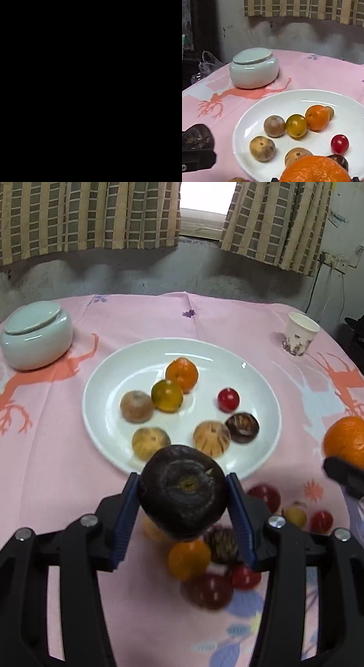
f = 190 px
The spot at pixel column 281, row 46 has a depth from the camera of 126.6cm.
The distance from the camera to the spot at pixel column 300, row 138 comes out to 32.6cm.
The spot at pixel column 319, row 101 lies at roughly 39.8cm from the camera.
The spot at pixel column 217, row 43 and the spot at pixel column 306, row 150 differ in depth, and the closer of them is the spot at pixel column 306, row 150.
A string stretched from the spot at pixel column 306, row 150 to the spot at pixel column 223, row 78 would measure 41.2cm.
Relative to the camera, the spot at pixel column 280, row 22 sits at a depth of 119.7cm.
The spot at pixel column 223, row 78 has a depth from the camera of 59.0cm.
